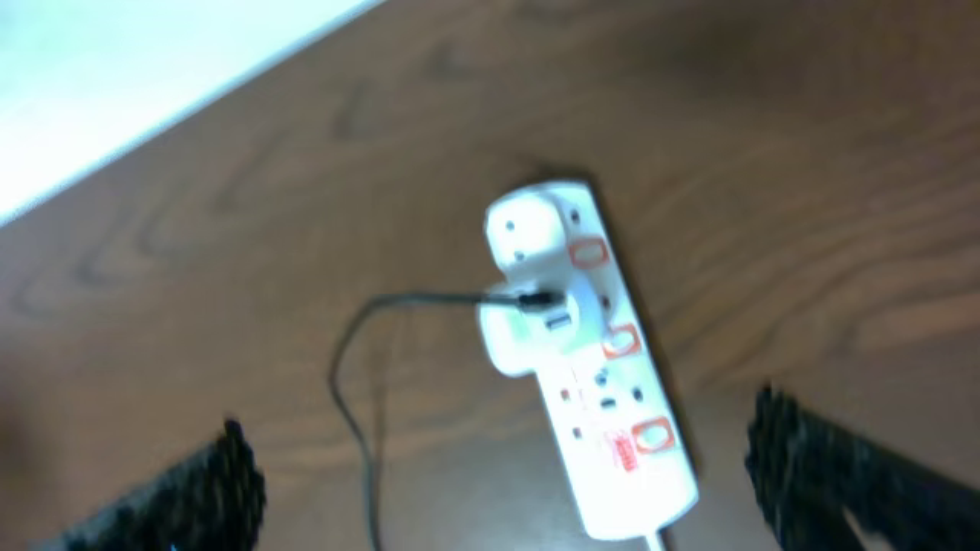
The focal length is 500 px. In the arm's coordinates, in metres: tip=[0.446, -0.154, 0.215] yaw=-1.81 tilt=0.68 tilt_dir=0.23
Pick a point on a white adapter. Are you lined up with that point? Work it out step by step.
White adapter: at (576, 343)
Spot straight below the gripper: (608, 391)
Offset right in the picture: about -0.012 m
Offset up in the picture: about 0.026 m
Picture right, in the arm's axes = (cos(yaw), sin(yaw)) = (cos(-1.81), sin(-1.81)) = (-0.237, -0.972)
Picture up, in the arm's axes = (-sin(yaw), cos(yaw)) = (0.972, -0.237)
Move = offset right * picture right + offset up * picture up = -0.012 * (-0.237, -0.972) + 0.026 * (0.972, -0.237) = (0.028, 0.006) m
New position = tip + move = (0.446, -0.154) + (0.028, 0.006) = (0.474, -0.148) m
Distance to move = sqrt(0.028^2 + 0.006^2) = 0.029 m
Lined up (within 0.02 m)? 0.029 >= 0.02, so no
